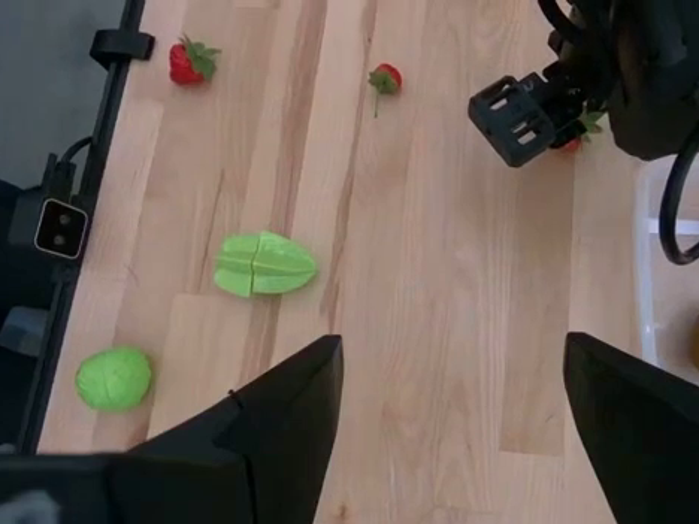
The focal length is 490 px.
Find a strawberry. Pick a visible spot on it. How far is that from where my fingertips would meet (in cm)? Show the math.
Where the fingertips would meet: pixel (449, 354), depth: about 10.9 cm
Strawberry: pixel (191, 57), depth: about 42.3 cm
Ahead = object depth - fingertip depth = 42.3 - 10.9 = 31.4 cm
Right of the fingertips: about -19.6 cm
Down from the fingertips: about -20.8 cm
Distance = sqrt(ahead^2 + right^2 + down^2) = sqrt(31.4^2 + (-19.6)^2 + (-20.8)^2) = 42.5 cm
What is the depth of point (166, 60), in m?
0.46
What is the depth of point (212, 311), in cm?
40.5
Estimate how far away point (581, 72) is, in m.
0.30
